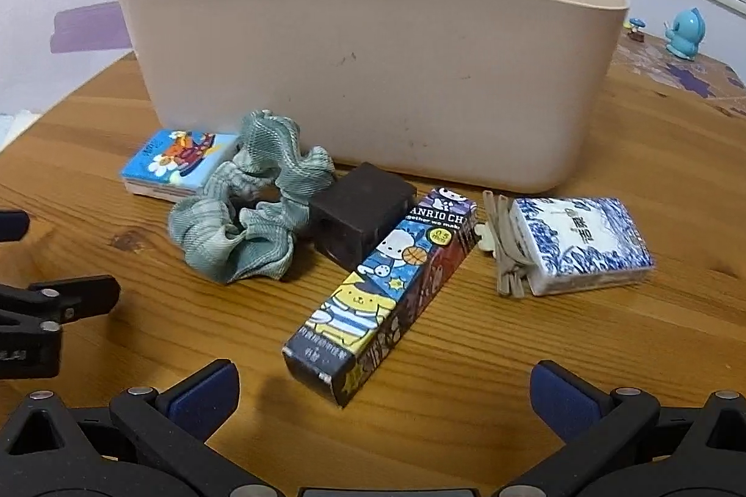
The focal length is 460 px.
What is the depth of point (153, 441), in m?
0.069
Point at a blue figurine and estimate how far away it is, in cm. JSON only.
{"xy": [684, 32], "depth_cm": 43.7}
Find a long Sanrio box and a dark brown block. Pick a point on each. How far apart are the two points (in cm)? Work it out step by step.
Long Sanrio box: pixel (388, 295), depth: about 17.6 cm
Dark brown block: pixel (361, 215), depth: about 19.4 cm
Gap in the image plane: about 3.5 cm
Depth gap = 19.4 - 17.6 = 1.8 cm
Distance = sqrt(gap in the image plane^2 + depth gap^2) = sqrt(3.5^2 + 1.8^2) = 3.9 cm
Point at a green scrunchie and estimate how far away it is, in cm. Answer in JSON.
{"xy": [248, 215], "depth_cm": 20.2}
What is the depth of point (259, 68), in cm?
21.2
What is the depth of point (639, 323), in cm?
19.5
